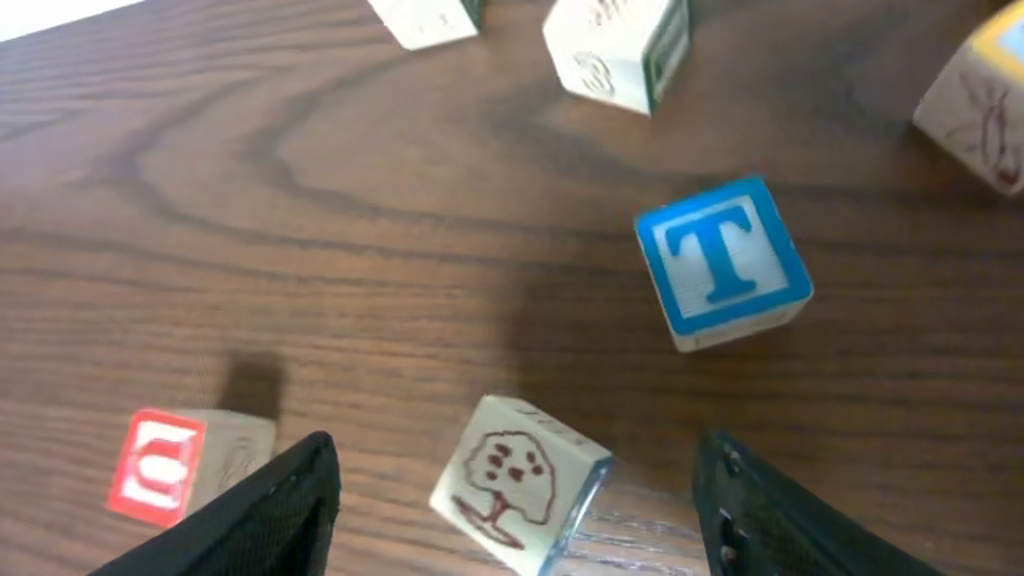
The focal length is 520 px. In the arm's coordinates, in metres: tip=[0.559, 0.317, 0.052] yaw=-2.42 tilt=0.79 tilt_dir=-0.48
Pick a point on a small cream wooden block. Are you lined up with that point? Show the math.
Small cream wooden block: at (524, 472)
Going straight down, the gripper lands at: (542, 470)
Offset right in the image ≈ -0.004 m
Offset up in the image ≈ 0.000 m
Image right, in the arm's axes = (cos(yaw), sin(yaw)) = (cos(-2.42), sin(-2.42)) = (-0.751, -0.661)
Image up, in the arm's axes = (-sin(yaw), cos(yaw)) = (0.661, -0.751)
Move = offset right × image right + offset up × image up = -0.004 × (-0.751, -0.661) + 0.000 × (0.661, -0.751) = (0.003, 0.003) m
New position = tip + move = (0.559, 0.317) + (0.003, 0.003) = (0.562, 0.320) m
Length of the move = √(0.003² + 0.003²) = 0.004 m
Lined up (within 0.02 m)? 0.004 < 0.02, so yes
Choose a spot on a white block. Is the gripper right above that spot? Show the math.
White block: at (730, 279)
Going straight down, the gripper lands at: (542, 470)
Offset right in the image ≈ 0.043 m
Offset up in the image ≈ 0.040 m
Image right, in the arm's axes = (cos(yaw), sin(yaw)) = (cos(-2.42), sin(-2.42)) = (-0.751, -0.661)
Image up, in the arm's axes = (-sin(yaw), cos(yaw)) = (0.661, -0.751)
Move = offset right × image right + offset up × image up = 0.043 × (-0.751, -0.661) + 0.040 × (0.661, -0.751) = (-0.006, -0.058) m
New position = tip + move = (0.559, 0.317) + (-0.006, -0.058) = (0.553, 0.259) m
Length of the move = √((-0.006)² + (-0.058)²) = 0.058 m
Lined up (within 0.02 m)? 0.058 ≥ 0.02, so no
